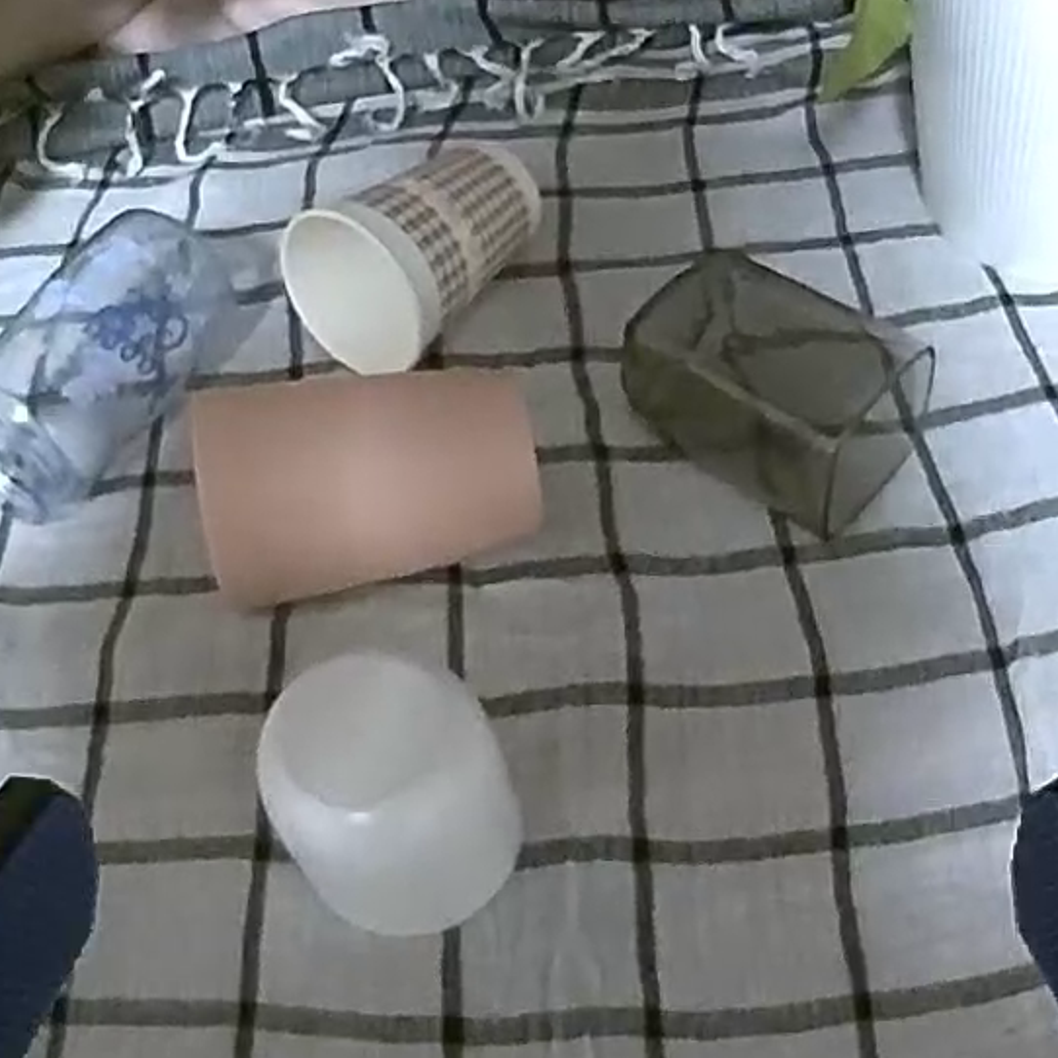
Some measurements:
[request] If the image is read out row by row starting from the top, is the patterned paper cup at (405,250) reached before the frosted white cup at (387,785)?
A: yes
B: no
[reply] A
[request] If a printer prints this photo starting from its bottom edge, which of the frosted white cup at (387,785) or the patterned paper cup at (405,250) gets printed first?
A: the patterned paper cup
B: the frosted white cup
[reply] B
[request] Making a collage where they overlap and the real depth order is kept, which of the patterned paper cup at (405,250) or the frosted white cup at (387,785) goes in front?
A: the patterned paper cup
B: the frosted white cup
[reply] B
